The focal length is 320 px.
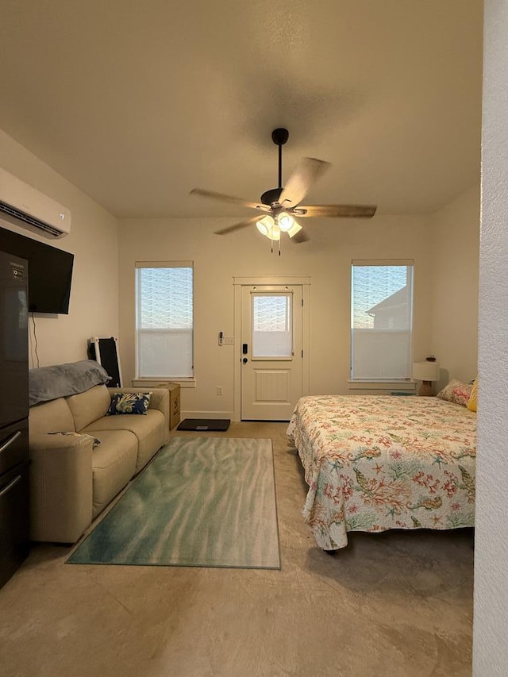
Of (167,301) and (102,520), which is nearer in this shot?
(102,520)

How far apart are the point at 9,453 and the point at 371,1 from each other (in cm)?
292

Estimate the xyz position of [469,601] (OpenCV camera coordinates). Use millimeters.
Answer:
(1060, 1292, 1595)

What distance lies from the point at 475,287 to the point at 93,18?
12.9 ft

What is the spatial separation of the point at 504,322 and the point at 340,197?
3652 millimetres

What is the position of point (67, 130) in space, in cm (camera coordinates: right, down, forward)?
(-148, -165, 257)

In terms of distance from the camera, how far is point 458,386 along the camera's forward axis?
11.2 feet

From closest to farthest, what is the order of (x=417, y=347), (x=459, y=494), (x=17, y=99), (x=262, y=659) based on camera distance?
(x=262, y=659)
(x=459, y=494)
(x=17, y=99)
(x=417, y=347)

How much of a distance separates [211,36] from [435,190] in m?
3.05

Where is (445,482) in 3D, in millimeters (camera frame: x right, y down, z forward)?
(1124, 842, 1900)

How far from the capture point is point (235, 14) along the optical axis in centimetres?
163

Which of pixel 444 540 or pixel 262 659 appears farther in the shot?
pixel 444 540

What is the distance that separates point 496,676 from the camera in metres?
0.65

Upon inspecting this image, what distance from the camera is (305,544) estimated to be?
6.64 feet

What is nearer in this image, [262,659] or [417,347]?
[262,659]

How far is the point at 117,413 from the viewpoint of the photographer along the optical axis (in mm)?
3328

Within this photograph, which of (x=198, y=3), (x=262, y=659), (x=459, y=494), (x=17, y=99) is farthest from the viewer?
(x=17, y=99)

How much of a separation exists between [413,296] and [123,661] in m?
4.64

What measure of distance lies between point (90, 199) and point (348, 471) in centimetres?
408

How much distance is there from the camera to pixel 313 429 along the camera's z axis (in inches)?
95.0

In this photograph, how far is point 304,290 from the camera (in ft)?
15.1

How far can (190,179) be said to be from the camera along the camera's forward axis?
3.44 metres

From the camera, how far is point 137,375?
4.77 meters
